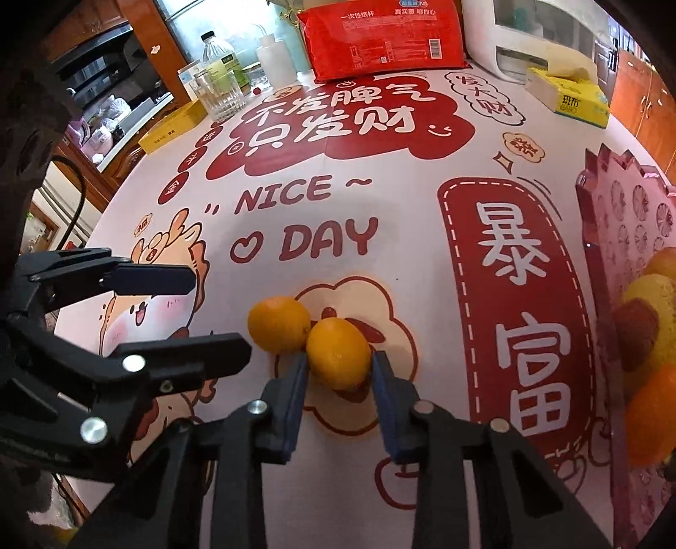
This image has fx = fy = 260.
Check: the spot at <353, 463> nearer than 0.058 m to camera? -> no
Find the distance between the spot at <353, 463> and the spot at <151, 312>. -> Just about 0.209 m.
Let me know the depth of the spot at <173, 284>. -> Close to 0.135 m.
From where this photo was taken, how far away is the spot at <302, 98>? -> About 0.329 m from the camera.
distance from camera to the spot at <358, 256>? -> It's 0.167 m away.
